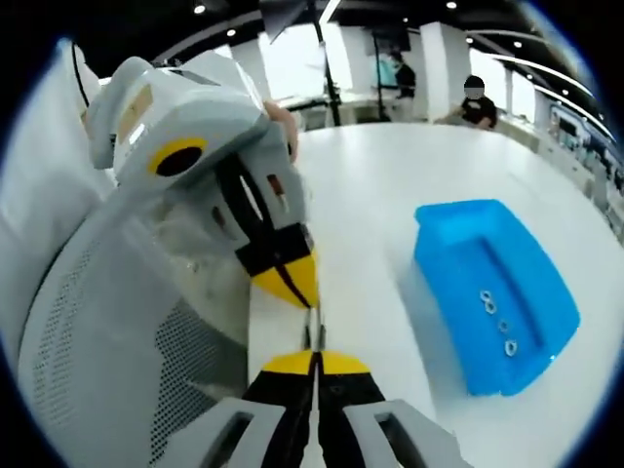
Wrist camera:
depth of the surface at <392, 92>
(in centimeters)
158.8 cm.
Which of these two is further from the camera: the surface at <409, 283>, the surface at <426, 168>?
The surface at <426, 168>.
What's the front-to-back distance from the surface at <400, 336> to the surface at <469, 189>, relative to the camera? (in centimeters)
12.6 cm.
Farther one, the surface at <482, 283> or the surface at <372, 134>?
The surface at <372, 134>.
